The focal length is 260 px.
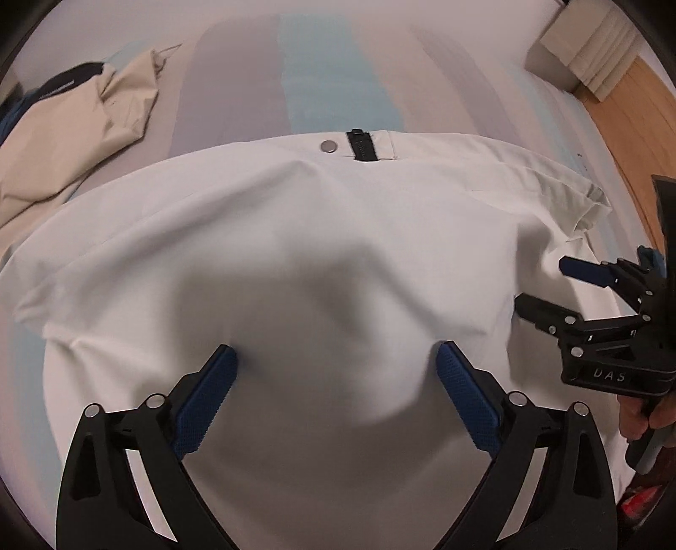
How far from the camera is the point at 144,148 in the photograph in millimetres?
220

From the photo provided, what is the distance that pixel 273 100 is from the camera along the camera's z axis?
0.270 m

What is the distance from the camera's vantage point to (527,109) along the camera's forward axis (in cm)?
41.4

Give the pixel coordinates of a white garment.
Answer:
[295,236]

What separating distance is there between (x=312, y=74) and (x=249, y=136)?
168 millimetres

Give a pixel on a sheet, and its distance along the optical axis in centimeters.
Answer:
(320, 76), 29.9 centimeters

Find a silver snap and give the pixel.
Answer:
[328,146]

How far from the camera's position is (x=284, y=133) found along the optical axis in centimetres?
25.0

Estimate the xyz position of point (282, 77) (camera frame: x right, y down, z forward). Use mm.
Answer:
(-77, -289, 287)

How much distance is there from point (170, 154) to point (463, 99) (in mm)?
479

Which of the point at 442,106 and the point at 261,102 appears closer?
the point at 261,102

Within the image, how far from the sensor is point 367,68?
0.324m

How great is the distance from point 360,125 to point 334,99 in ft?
0.204

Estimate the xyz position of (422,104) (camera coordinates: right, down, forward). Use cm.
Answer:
(13.2, -26.6, 31.7)

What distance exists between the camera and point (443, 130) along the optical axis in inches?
12.05

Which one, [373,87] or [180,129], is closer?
[180,129]

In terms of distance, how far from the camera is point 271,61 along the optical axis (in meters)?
0.294

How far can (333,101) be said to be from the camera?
0.928 ft

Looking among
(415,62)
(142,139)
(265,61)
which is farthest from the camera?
(415,62)

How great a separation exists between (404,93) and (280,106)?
7.72 inches
